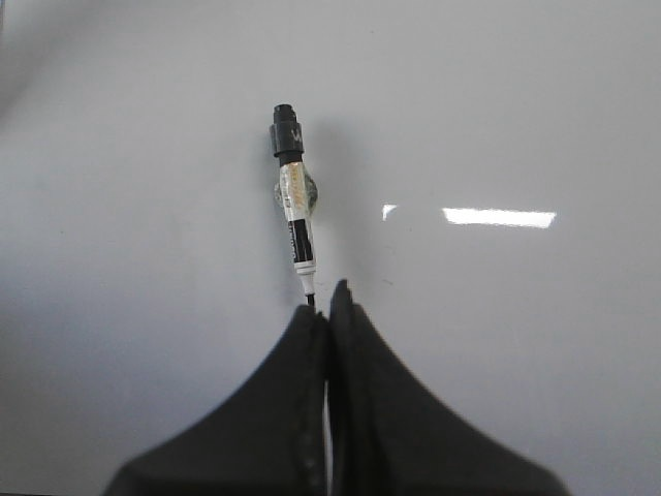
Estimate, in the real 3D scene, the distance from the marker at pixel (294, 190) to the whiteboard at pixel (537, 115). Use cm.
Close to 18.2cm.
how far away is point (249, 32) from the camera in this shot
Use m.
About 0.376m.
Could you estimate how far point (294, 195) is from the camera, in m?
0.337m.
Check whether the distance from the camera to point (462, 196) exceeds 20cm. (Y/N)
Y.
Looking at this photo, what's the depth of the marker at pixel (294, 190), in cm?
Its depth is about 33.7cm.
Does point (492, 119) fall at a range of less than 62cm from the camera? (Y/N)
Y.
